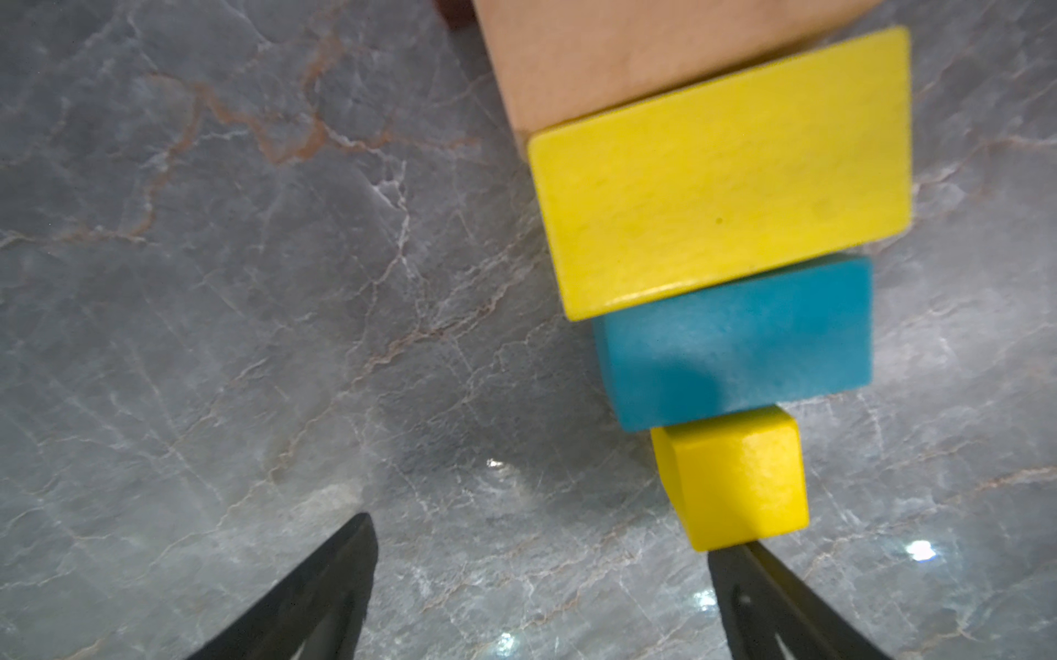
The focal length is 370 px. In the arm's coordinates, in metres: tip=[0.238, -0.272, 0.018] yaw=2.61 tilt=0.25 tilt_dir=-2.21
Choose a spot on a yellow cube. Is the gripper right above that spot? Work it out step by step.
Yellow cube: pixel (728, 461)
Spot straight below the gripper: (537, 507)
Offset right in the picture: about 0.036 m
Offset up in the picture: about 0.031 m
Picture right, in the arm's axes = (cos(yaw), sin(yaw)) = (cos(2.61), sin(2.61)) = (-0.862, 0.507)
Picture up, in the arm's axes = (-sin(yaw), cos(yaw)) = (-0.507, -0.862)
Move = offset right * picture right + offset up * picture up = 0.036 * (-0.862, 0.507) + 0.031 * (-0.507, -0.862) = (-0.047, -0.008) m
Goal = tip + move = (0.238, -0.272) + (-0.047, -0.008) = (0.191, -0.280) m
Length of the move = sqrt((-0.047)^2 + (-0.008)^2) = 0.048 m
Lined up (within 0.02 m)? 0.048 >= 0.02, so no
